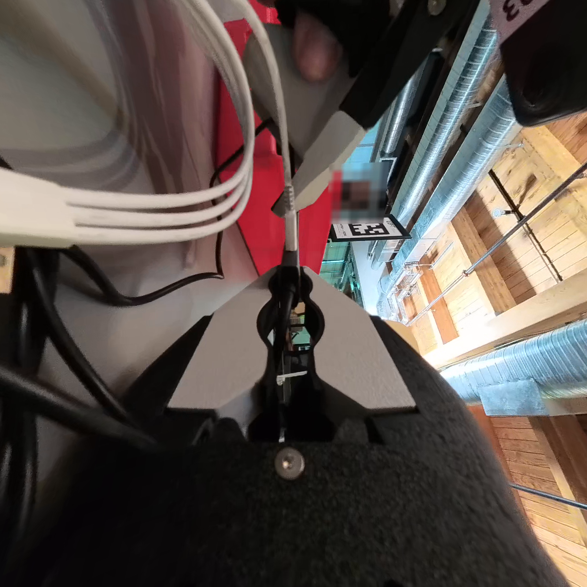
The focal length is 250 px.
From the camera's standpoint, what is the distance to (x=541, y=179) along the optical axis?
2.358 metres

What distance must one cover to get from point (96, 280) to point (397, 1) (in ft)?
0.501

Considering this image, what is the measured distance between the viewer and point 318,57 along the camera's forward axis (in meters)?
0.094

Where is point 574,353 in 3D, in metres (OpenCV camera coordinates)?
(1.893, 0.405, 1.662)

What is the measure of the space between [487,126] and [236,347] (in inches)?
142.89

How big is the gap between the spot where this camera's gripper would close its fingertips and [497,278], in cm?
400.6

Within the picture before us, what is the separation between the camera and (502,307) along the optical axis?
2.998 metres

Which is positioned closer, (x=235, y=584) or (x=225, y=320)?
(x=235, y=584)

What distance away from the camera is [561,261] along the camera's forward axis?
8.126ft

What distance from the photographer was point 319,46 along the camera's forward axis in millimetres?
92

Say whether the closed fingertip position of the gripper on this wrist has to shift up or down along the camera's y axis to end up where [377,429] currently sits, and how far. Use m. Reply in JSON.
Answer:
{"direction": "down", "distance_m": 0.048}

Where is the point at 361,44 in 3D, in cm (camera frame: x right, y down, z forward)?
(2.6, -9.5, 9.4)

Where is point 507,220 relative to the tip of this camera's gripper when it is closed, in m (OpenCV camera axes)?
(2.650, -0.892, 2.898)

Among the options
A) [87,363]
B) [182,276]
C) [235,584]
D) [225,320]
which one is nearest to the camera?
[235,584]

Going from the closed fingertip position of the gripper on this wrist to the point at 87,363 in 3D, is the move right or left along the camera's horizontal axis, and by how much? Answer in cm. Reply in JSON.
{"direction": "left", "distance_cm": 4.8}

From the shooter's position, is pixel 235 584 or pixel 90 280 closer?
pixel 235 584

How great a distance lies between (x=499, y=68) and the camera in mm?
2777

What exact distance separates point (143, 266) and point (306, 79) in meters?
0.101

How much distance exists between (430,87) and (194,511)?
5897mm

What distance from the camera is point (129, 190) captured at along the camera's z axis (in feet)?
0.303

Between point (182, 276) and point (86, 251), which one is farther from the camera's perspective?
point (182, 276)

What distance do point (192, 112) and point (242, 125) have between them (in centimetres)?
8.1

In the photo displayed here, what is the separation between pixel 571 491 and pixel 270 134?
12.123 ft

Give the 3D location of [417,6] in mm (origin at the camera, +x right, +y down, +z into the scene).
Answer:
(40, -93, 80)

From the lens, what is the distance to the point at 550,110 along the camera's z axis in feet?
0.402

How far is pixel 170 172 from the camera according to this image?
126 millimetres

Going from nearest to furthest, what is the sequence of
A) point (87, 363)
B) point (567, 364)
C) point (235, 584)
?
point (235, 584)
point (87, 363)
point (567, 364)
